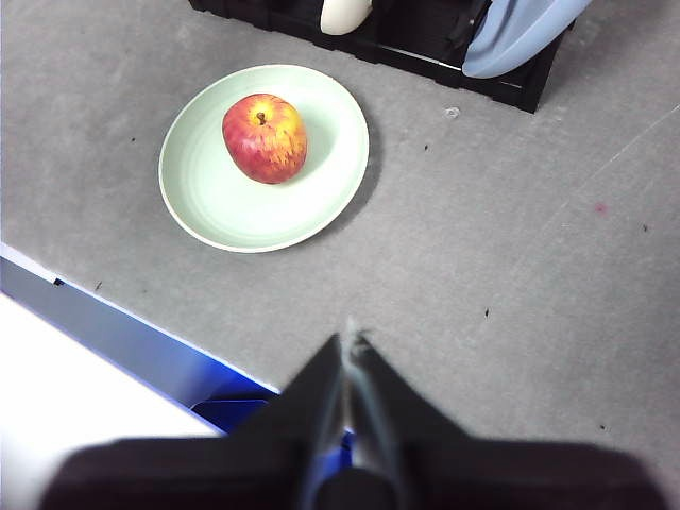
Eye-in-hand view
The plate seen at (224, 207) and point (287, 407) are thirty-eight centimetres apart.
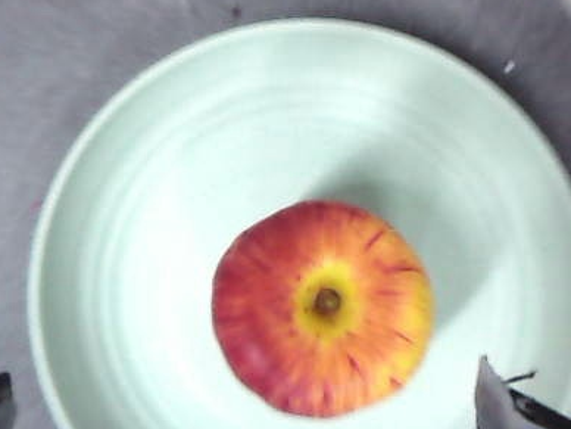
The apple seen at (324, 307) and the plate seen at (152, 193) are ten centimetres apart.
